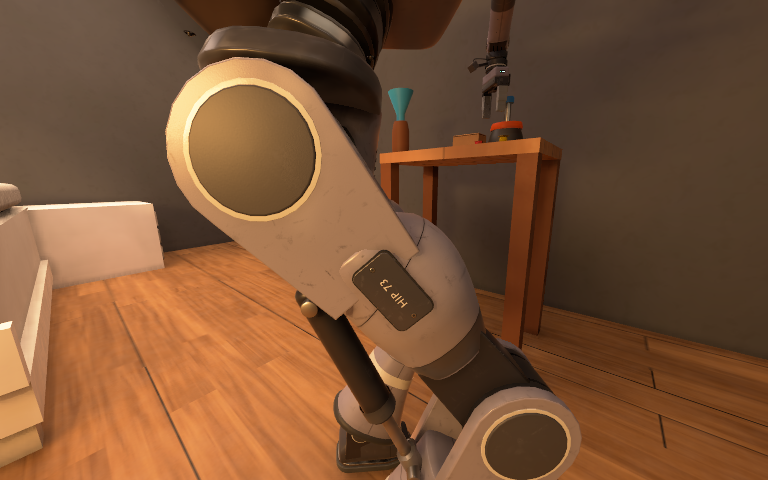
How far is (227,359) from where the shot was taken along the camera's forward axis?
3.415 feet

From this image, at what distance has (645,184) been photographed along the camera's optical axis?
1.136 meters

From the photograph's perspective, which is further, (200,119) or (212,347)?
(212,347)

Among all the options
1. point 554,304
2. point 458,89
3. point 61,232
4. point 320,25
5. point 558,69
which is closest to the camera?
point 320,25

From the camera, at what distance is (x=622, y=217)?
120.0 cm

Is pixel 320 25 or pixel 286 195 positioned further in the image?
pixel 320 25

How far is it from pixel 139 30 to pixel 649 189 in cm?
385.7

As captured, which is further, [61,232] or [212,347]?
[61,232]

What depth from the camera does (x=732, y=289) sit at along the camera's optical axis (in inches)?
40.57

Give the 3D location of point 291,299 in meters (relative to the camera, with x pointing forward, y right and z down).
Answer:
(1.574, -0.539, 0.347)

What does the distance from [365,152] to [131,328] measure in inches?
62.55

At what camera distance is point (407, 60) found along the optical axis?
68.99 inches

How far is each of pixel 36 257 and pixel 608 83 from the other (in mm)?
3114

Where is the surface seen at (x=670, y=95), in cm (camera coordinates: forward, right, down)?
(105.1, 111.5, -56.2)

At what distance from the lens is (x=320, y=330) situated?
10.52 inches

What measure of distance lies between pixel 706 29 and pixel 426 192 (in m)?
1.154

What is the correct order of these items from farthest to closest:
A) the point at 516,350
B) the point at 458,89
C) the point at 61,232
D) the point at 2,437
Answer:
the point at 61,232, the point at 458,89, the point at 2,437, the point at 516,350

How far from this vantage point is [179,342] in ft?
3.795

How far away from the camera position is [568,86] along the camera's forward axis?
1.247 metres

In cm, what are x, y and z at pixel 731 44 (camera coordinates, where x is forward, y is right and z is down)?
(94.1, 121.1, -68.1)

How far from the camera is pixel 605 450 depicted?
0.674 metres

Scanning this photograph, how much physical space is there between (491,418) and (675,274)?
1.413 metres

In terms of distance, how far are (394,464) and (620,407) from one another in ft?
2.292
